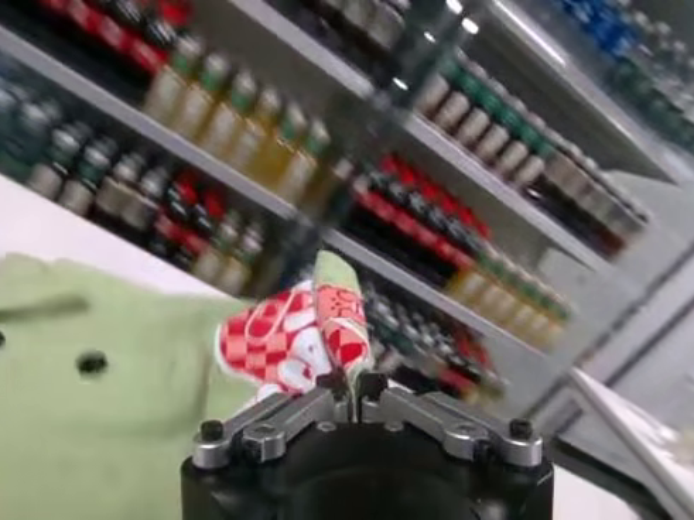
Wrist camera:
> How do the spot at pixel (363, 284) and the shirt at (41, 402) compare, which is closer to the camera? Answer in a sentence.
The shirt at (41, 402) sits closer.
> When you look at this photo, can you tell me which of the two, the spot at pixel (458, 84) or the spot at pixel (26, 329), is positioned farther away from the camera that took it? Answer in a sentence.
The spot at pixel (458, 84) is further.
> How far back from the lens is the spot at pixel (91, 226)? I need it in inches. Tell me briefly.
About 16.9 in from the camera.
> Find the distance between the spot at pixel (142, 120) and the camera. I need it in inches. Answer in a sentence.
The spot at pixel (142, 120) sits about 41.1 in away.
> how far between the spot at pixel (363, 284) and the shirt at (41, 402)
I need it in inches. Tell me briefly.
Roughly 48.5 in in a straight line.
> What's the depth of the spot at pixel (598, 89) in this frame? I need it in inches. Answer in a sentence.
It's 50.8 in away.
